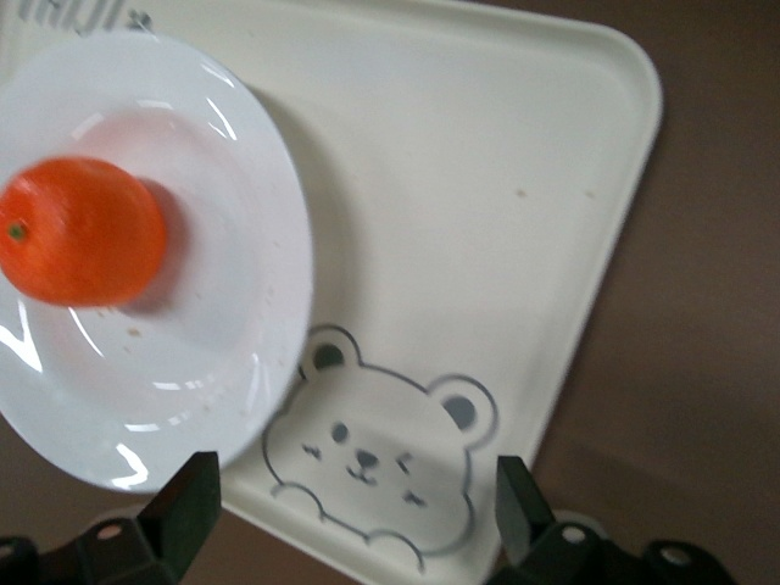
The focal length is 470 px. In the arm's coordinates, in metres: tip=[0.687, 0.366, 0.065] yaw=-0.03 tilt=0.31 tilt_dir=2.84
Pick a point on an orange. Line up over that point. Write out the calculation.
Orange: pixel (82, 237)
Spot straight below the gripper: (410, 413)
Error right in the picture: about -0.137 m
Error up in the picture: about 0.085 m
Picture right, in the arm's axes = (cos(yaw), sin(yaw)) = (cos(-0.03), sin(-0.03)) = (1.000, -0.030)
Picture up, in the arm's axes = (-sin(yaw), cos(yaw)) = (0.030, 1.000)
Move = error right * picture right + error up * picture up = -0.137 * (1.000, -0.030) + 0.085 * (0.030, 1.000) = (-0.134, 0.089) m
Goal = tip + move = (0.687, 0.366) + (-0.134, 0.089) = (0.553, 0.455) m
Distance to move = sqrt((-0.134)^2 + 0.089^2) = 0.161 m
Lined up already (within 0.02 m)? 0.161 >= 0.02, so no
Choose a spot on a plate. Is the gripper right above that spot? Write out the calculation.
Plate: pixel (117, 390)
Spot straight below the gripper: (410, 413)
Error right in the picture: about -0.171 m
Error up in the picture: about 0.002 m
Picture right, in the arm's axes = (cos(yaw), sin(yaw)) = (cos(-0.03), sin(-0.03)) = (1.000, -0.030)
Picture up, in the arm's axes = (-sin(yaw), cos(yaw)) = (0.030, 1.000)
Move = error right * picture right + error up * picture up = -0.171 * (1.000, -0.030) + 0.002 * (0.030, 1.000) = (-0.171, 0.007) m
Goal = tip + move = (0.687, 0.366) + (-0.171, 0.007) = (0.516, 0.373) m
Distance to move = sqrt((-0.171)^2 + 0.007^2) = 0.171 m
Lined up (within 0.02 m)? 0.171 >= 0.02, so no
